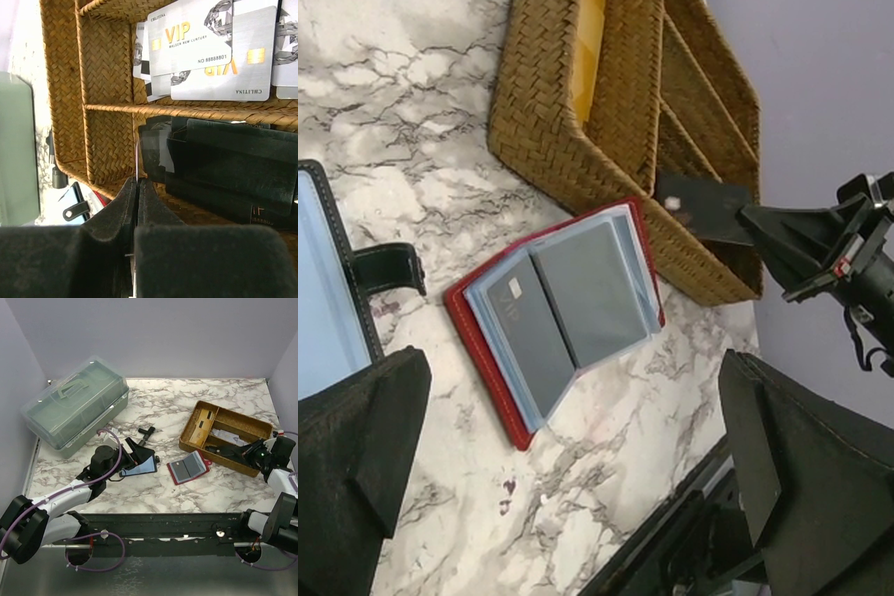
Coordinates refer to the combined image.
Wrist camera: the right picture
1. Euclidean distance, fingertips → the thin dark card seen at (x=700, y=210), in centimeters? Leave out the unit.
32.4
